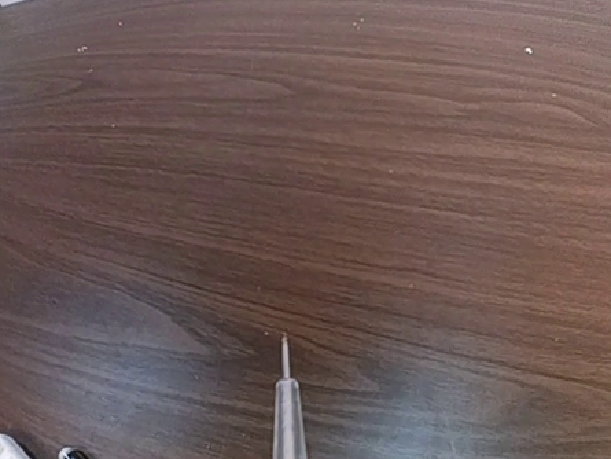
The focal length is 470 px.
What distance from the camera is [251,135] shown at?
29.4 cm

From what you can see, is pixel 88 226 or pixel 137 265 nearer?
pixel 137 265

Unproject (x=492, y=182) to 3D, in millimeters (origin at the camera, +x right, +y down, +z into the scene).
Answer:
(105, -27, 247)

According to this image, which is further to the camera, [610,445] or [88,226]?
[88,226]

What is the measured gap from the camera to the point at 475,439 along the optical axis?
0.565ft

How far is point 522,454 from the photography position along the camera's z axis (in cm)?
16.5

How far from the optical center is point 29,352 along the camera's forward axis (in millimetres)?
225

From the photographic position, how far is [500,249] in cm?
22.2

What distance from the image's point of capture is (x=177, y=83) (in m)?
0.344

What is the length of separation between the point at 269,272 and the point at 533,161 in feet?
0.543

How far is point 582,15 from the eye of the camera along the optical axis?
339mm

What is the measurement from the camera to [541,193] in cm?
23.8

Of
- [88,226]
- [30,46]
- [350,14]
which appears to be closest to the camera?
[88,226]

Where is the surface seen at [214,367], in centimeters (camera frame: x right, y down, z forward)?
(-4.2, 6.4, 20.8)

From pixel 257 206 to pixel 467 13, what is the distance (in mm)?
254

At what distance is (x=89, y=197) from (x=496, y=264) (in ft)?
0.820

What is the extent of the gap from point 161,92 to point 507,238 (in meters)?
0.268

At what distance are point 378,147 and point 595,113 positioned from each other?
0.514ft

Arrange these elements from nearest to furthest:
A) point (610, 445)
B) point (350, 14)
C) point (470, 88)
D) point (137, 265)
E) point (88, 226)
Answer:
1. point (610, 445)
2. point (137, 265)
3. point (88, 226)
4. point (470, 88)
5. point (350, 14)

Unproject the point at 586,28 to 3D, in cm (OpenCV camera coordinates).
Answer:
(24.3, -17.5, 32.8)

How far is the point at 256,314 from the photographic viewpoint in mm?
221

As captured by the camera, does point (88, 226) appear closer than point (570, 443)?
No

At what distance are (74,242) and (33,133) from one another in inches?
5.84
